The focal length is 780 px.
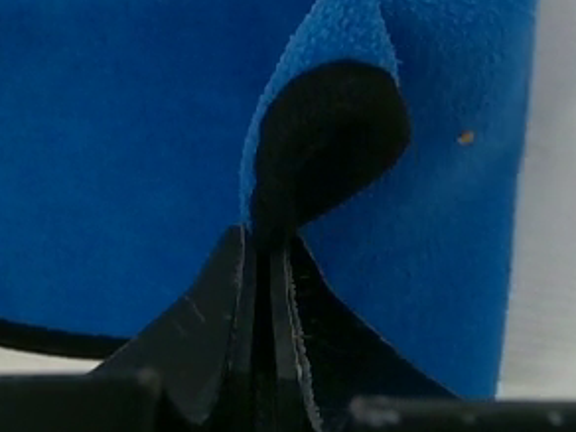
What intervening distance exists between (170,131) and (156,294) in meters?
0.060

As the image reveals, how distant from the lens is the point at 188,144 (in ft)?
0.731

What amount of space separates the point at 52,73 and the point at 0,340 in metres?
0.108

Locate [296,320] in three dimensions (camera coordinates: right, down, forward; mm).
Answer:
(1, 13, 98)

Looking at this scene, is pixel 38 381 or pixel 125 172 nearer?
pixel 38 381

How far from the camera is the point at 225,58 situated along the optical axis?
0.205 meters

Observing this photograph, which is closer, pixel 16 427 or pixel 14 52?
pixel 16 427

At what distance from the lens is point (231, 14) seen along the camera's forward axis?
0.652ft

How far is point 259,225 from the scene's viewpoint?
0.135 metres

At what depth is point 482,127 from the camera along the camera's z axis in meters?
0.161

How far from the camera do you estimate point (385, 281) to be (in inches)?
6.41

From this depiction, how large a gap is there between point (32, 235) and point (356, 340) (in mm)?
189

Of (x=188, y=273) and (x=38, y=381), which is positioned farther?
(x=188, y=273)

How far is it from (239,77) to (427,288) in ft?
0.251

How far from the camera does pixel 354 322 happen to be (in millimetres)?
98

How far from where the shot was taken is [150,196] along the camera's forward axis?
0.773ft

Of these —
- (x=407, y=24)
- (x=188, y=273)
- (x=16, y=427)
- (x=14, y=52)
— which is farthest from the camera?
(x=188, y=273)

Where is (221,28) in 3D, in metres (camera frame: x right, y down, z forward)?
(-0.017, -0.049, 0.201)

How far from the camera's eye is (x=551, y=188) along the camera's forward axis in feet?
0.687

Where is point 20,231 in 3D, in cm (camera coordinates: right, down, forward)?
(-8.9, 0.5, 25.7)

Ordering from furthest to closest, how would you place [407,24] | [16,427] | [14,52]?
[14,52] > [407,24] > [16,427]

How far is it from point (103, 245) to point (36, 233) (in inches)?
0.96

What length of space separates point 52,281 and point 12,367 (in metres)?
0.067
